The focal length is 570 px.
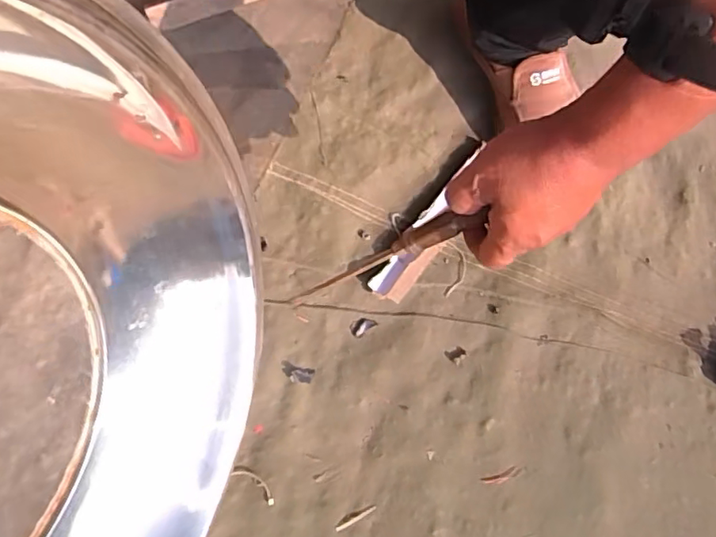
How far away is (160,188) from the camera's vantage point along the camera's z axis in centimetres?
22.1

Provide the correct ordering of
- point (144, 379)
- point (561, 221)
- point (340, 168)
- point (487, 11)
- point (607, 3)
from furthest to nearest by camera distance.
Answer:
point (340, 168) → point (487, 11) → point (561, 221) → point (607, 3) → point (144, 379)

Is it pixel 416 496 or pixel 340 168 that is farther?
pixel 340 168

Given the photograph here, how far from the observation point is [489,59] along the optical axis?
22.45 inches

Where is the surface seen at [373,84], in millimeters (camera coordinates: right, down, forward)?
(18, -206, 620)

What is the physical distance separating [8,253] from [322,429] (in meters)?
0.338

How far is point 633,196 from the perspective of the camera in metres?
0.600

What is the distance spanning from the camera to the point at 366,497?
530mm

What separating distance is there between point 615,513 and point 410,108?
44.8 centimetres

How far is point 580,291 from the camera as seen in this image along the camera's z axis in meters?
0.568

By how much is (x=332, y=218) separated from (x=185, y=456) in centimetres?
34.9

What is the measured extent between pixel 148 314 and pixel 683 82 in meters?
0.275

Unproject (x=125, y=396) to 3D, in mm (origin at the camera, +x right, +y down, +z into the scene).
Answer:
(-99, 54, 256)

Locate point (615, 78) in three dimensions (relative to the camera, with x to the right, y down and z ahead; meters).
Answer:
(0.142, -0.105, 0.298)

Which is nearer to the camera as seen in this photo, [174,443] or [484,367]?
[174,443]

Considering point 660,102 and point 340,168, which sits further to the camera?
point 340,168

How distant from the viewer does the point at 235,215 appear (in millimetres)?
242

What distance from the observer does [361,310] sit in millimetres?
568

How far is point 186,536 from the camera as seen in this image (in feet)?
0.875

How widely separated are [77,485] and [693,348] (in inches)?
21.48

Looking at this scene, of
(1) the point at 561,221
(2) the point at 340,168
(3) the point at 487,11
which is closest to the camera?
(1) the point at 561,221

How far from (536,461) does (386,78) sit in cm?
42.4

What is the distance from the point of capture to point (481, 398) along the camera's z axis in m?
0.543
